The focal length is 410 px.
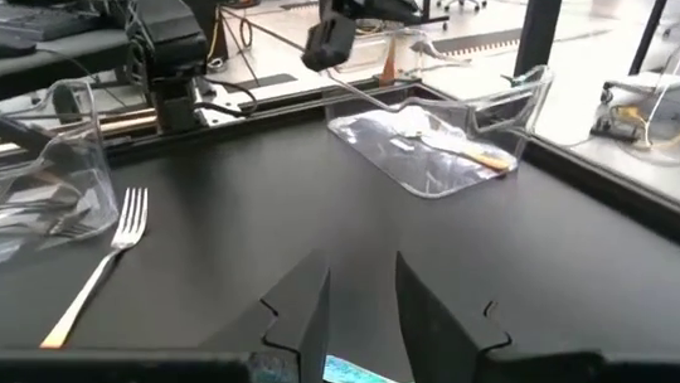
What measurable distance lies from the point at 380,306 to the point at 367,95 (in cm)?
36.1

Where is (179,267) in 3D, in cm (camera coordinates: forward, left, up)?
(35.0, 14.0, -6.6)

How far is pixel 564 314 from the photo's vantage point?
300mm

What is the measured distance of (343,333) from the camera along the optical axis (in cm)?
29.0

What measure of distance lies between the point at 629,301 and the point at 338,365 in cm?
22.1

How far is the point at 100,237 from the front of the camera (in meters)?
0.387

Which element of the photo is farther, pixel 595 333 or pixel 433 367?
pixel 595 333

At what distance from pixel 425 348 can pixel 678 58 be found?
346.9 centimetres

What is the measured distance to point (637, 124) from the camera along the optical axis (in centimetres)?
233.1

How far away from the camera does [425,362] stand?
0.084 metres

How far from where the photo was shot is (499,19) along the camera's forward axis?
404.3cm

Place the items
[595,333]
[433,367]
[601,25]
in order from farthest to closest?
[601,25]
[595,333]
[433,367]

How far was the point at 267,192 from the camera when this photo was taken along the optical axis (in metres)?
0.448

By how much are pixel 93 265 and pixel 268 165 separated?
0.716 feet

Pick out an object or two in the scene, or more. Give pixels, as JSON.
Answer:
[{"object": "orange-pink handle", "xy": [389, 67]}]

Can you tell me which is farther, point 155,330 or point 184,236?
point 184,236

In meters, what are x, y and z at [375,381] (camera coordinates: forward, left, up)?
(0.256, -0.022, -0.119)

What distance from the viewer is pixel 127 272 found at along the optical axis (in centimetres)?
34.5
